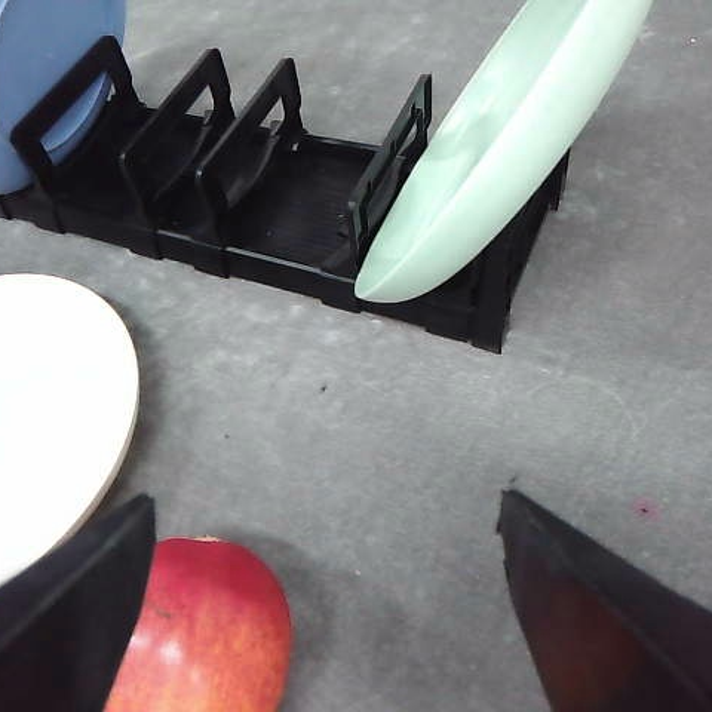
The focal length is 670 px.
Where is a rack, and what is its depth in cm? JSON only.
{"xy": [275, 215], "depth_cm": 42.3}
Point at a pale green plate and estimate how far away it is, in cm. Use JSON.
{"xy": [542, 82], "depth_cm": 21.4}
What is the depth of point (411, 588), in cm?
28.9
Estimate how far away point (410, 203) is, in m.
0.36
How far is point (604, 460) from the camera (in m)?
0.31
